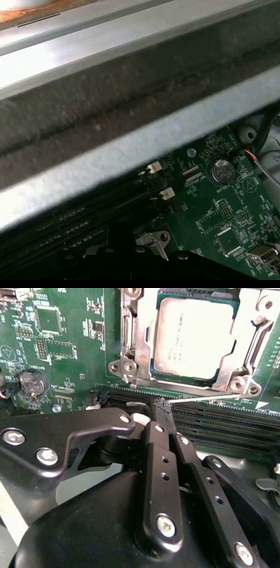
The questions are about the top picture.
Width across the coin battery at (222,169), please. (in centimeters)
Best guess: 2.1 centimeters.
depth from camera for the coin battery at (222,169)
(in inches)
About 7.5 inches from the camera.
